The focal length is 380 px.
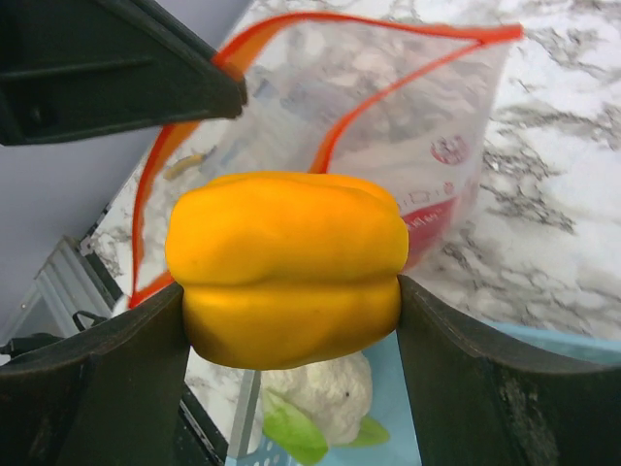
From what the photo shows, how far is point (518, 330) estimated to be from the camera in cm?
24.8

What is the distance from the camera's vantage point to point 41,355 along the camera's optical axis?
7.7 cm

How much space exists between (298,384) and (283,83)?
1.256ft

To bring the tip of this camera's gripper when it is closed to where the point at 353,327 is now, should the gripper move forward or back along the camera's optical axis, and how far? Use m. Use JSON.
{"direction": "back", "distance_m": 0.029}

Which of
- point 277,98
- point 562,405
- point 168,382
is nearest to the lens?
point 562,405

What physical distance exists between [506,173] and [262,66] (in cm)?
36.2

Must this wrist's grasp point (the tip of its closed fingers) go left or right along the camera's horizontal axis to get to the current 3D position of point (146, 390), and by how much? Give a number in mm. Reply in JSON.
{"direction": "left", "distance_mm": 36}

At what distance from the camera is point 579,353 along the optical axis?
0.796ft

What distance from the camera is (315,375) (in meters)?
0.28

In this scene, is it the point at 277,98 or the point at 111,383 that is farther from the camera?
the point at 277,98

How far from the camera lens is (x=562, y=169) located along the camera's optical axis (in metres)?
0.34

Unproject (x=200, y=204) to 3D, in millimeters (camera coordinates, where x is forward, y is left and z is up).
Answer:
(116, 34, 9)

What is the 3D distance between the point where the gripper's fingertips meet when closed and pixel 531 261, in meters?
0.27

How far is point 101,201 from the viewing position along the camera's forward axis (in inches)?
26.17

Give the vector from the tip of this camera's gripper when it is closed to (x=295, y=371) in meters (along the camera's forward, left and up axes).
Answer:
(0.130, 0.007, -0.080)

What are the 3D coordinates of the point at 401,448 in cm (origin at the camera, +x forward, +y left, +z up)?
(33.3, -7.8, -18.8)

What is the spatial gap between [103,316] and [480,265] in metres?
0.52

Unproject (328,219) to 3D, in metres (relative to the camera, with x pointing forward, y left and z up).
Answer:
(0.116, -0.005, 0.005)

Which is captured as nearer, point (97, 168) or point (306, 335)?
point (306, 335)

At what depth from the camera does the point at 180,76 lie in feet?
0.46

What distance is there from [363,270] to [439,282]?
26.4 cm

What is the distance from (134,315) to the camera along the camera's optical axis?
0.10m

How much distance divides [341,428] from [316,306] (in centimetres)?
20.8

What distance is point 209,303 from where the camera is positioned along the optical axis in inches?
4.58

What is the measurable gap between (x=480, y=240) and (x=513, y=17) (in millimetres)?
244

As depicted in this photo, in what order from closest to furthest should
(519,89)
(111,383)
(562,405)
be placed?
(562,405) < (111,383) < (519,89)

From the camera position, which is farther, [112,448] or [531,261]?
[531,261]
